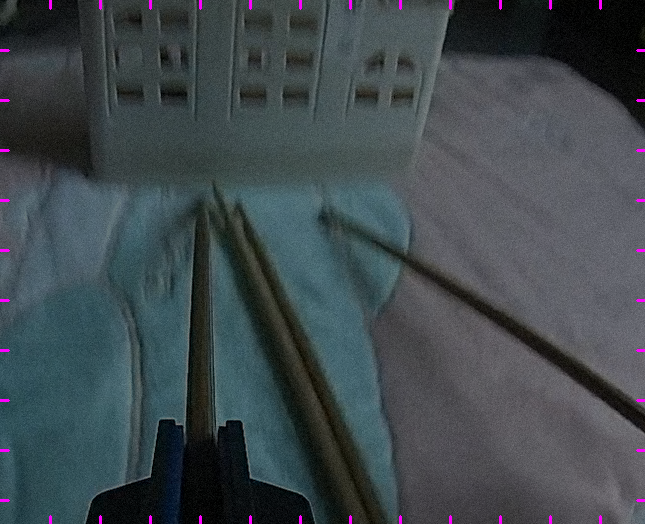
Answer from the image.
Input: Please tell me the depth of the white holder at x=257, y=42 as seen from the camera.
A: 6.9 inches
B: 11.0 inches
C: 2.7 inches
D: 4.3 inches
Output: B
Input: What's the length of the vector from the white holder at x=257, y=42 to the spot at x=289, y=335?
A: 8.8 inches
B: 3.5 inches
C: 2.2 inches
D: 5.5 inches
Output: D
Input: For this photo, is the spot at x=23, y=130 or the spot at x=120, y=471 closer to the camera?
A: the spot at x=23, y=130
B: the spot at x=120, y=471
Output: B
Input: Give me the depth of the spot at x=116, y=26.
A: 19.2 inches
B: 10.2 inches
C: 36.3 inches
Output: B
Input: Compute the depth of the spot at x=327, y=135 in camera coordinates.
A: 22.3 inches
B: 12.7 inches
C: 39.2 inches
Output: B
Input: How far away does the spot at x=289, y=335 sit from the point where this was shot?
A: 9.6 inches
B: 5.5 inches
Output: A
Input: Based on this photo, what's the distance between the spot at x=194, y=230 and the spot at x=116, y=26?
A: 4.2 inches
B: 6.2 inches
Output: A
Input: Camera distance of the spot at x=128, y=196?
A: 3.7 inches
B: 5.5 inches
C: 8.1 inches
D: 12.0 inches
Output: D
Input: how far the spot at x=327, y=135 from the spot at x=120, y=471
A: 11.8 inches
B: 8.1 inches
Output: B
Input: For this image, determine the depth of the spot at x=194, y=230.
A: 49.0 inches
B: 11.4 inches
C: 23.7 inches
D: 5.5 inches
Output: B
